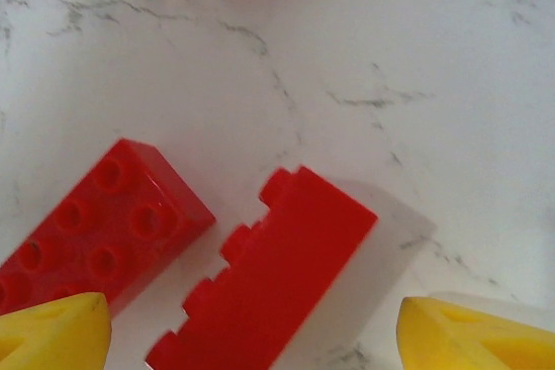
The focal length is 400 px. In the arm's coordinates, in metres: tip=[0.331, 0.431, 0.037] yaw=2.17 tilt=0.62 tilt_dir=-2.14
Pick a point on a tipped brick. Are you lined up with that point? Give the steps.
Tipped brick: pixel (262, 291)
Spot straight below the gripper: (254, 316)
Error right in the picture ≈ 0.005 m
Error up in the picture ≈ 0.007 m
Picture right, in the arm's axes = (cos(yaw), sin(yaw)) = (cos(2.17), sin(2.17)) = (-0.564, 0.826)
Picture up, in the arm's axes = (-sin(yaw), cos(yaw)) = (-0.826, -0.564)
Move = error right × picture right + error up × picture up = 0.005 × (-0.564, 0.826) + 0.007 × (-0.826, -0.564) = (-0.009, 0.000) m
Target = tip + move = (0.331, 0.431) + (-0.009, 0.000) = (0.322, 0.431) m
Length of the move = √((-0.009)² + 0.000²) = 0.009 m
Lined up (within 0.02 m)? 0.009 < 0.02, so yes
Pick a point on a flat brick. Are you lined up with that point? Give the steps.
Flat brick: pixel (95, 230)
Spot straight below the gripper: (254, 316)
Error right in the picture ≈ -0.042 m
Error up in the picture ≈ 0.019 m
Picture right, in the arm's axes = (cos(yaw), sin(yaw)) = (cos(2.17), sin(2.17)) = (-0.564, 0.826)
Picture up, in the arm's axes = (-sin(yaw), cos(yaw)) = (-0.826, -0.564)
Move = error right × picture right + error up × picture up = -0.042 × (-0.564, 0.826) + 0.019 × (-0.826, -0.564) = (0.008, -0.045) m
Target = tip + move = (0.331, 0.431) + (0.008, -0.045) = (0.339, 0.386) m
Length of the move = √(0.008² + (-0.045)²) = 0.046 m
Lined up (within 0.02 m)? 0.046 ≥ 0.02, so no
